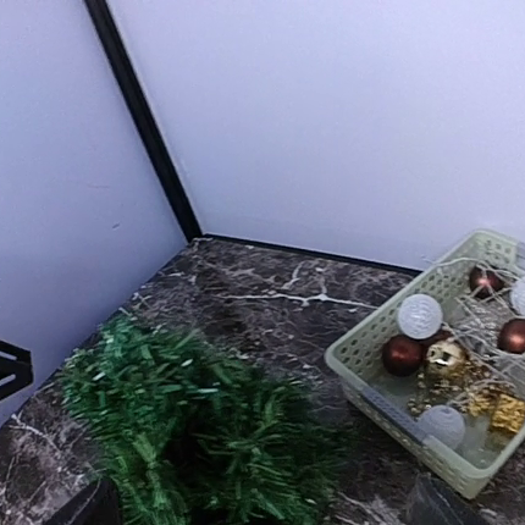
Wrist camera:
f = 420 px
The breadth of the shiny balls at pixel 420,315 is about 5.1 cm.
